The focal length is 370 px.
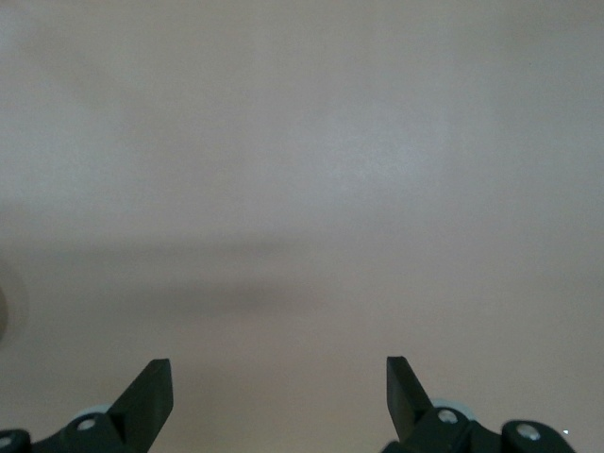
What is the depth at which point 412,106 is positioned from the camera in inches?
23.52

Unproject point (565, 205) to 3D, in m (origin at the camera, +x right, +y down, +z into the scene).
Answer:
(0.440, -0.038, 0.608)

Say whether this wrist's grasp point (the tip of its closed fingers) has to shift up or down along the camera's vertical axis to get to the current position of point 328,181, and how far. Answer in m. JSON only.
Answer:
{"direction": "up", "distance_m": 0.137}

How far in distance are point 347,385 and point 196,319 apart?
29.1 cm

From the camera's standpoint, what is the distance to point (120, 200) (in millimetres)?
621

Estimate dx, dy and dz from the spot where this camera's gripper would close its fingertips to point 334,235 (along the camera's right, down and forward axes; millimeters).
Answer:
(62, -47, 457)

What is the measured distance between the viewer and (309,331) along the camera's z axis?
0.638 m

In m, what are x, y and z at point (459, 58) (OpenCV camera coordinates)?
(0.251, -0.275, 0.588)

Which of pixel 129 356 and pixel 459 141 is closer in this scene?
pixel 459 141

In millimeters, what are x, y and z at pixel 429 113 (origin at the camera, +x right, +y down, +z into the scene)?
(206, -188, 598)

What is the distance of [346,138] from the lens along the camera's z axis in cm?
60.5

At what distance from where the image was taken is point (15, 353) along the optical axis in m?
0.650

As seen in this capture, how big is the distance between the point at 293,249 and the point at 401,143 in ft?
0.830

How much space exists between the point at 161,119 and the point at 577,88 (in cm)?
68.3

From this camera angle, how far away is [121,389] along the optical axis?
2.147ft

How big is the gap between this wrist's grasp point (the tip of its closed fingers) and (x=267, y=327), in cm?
49.2

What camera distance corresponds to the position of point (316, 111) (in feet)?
1.972

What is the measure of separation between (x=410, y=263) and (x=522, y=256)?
19.2cm

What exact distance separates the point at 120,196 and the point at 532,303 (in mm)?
732

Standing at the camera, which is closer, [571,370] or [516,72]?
[516,72]

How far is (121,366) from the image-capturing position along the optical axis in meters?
0.649

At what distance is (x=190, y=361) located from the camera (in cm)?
64.7

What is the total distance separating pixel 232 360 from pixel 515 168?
58.6 cm

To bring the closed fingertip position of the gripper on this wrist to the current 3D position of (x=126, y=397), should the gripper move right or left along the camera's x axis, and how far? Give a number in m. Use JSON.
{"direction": "left", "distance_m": 0.046}
